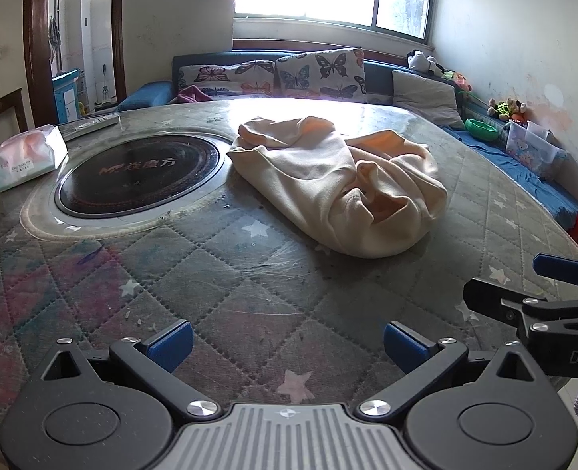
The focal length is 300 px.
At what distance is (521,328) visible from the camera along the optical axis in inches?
3.66

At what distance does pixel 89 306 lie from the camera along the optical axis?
17.1cm

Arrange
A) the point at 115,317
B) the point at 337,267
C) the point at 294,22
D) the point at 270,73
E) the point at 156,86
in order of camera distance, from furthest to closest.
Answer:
the point at 294,22, the point at 270,73, the point at 156,86, the point at 337,267, the point at 115,317

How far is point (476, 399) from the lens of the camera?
5.6cm

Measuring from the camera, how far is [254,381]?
14.6 centimetres

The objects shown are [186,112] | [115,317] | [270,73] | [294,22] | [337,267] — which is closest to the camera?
[115,317]

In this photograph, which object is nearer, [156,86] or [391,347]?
[391,347]

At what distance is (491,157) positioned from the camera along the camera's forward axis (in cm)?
149.1

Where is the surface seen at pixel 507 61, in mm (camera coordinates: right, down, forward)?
(1779, -1451, 1600)

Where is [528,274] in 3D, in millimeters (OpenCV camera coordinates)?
(239, 36, 222)

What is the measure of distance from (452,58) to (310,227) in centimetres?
309.9

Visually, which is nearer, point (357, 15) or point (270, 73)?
point (270, 73)

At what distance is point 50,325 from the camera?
5.95 inches

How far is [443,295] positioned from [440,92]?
2360mm

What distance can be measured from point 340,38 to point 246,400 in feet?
9.794

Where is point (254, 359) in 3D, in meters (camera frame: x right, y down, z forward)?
(-0.020, 0.070, 0.157)

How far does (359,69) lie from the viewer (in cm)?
181.2

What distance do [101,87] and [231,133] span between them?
3899 millimetres

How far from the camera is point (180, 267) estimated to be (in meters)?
0.208

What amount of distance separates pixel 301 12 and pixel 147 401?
3052 mm

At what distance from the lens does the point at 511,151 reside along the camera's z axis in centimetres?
159.4

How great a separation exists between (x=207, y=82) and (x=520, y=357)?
194.7cm

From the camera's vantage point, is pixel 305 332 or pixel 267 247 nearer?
pixel 305 332
